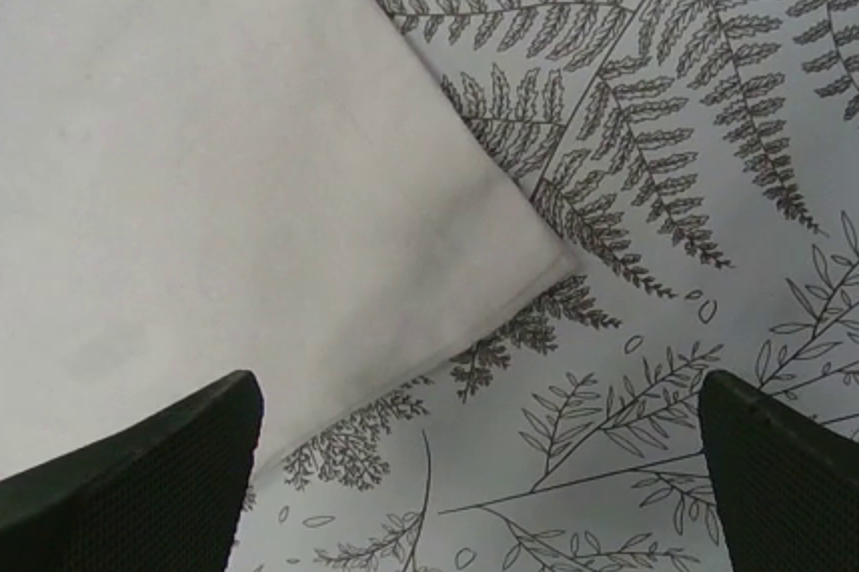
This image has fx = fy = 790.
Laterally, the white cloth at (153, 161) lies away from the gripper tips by 7.5 cm left.
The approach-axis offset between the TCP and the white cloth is 5.7 cm.
